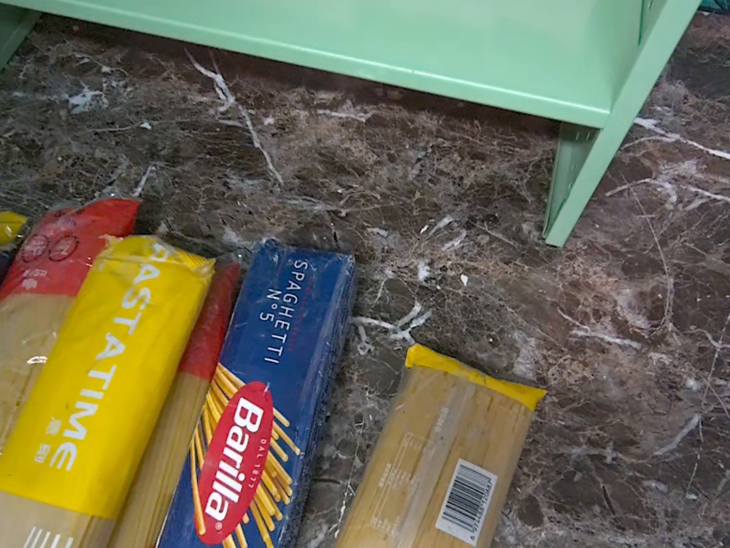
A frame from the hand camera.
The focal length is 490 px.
Of the two sideways gaps around the blue pack at (x=225, y=546), is the gap to the left border the larger one? no
Counting pixel columns from the left edge, does the oval label at (x=234, y=461) come before the middle column? yes
If this photo were turned upside down, which would then appear lower in it: the blue pack at (x=225, y=546) or the oval label at (x=234, y=461)? the oval label
